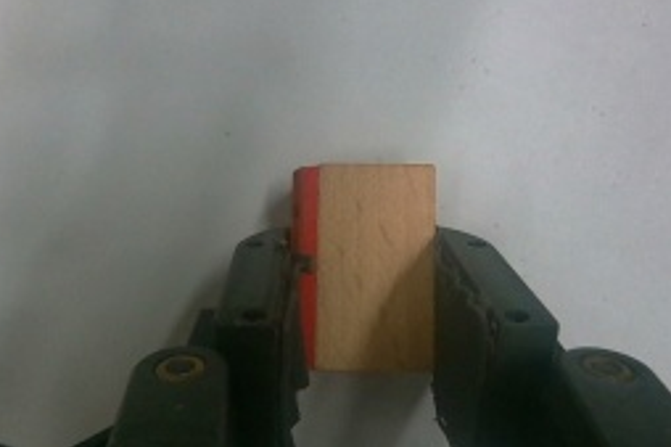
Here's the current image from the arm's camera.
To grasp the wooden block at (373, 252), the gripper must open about 17 millimeters.
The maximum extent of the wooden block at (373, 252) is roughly 31 millimeters.
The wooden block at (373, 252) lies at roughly 86 millimeters from the camera.
